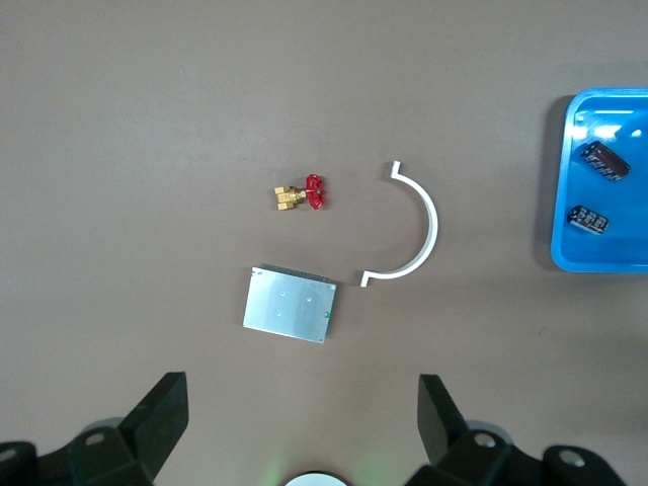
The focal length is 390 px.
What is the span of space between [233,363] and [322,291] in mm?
212

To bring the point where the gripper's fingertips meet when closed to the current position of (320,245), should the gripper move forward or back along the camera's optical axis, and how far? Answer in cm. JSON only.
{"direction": "forward", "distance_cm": 46.2}

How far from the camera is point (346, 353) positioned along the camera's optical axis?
2.146 ft

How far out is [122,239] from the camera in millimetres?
637

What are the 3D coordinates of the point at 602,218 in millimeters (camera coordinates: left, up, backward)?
(-410, 43, -578)

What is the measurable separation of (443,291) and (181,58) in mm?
541

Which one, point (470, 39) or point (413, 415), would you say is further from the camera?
point (413, 415)

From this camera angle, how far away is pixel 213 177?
61.5cm

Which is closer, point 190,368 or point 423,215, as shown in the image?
point 423,215

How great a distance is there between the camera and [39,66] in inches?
23.38

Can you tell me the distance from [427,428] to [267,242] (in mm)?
515

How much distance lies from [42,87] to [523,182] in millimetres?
754

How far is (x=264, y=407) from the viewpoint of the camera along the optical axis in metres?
0.677

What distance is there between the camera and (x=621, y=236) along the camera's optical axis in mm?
602

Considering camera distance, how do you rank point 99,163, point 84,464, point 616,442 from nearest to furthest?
point 84,464 < point 99,163 < point 616,442

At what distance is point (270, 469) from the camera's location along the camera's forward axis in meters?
0.696

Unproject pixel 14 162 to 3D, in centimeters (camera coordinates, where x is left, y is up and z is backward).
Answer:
(49.9, 13.5, -62.1)

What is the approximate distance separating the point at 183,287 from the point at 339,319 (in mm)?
263

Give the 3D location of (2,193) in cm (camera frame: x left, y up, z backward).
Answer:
(52.6, 8.7, -63.0)

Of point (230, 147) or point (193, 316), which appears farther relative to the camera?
point (193, 316)

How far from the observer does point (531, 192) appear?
0.599 m

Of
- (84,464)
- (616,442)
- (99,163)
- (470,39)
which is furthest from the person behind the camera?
(616,442)

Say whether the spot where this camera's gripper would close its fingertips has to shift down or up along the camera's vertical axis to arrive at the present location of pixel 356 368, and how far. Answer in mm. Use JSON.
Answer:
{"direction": "down", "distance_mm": 140}

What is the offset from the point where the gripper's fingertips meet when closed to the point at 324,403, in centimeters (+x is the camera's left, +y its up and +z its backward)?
(-0.6, -20.5, -50.6)

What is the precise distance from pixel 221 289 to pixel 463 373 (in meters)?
0.425

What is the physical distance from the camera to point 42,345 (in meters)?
0.673

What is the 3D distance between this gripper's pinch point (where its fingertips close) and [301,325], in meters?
0.452
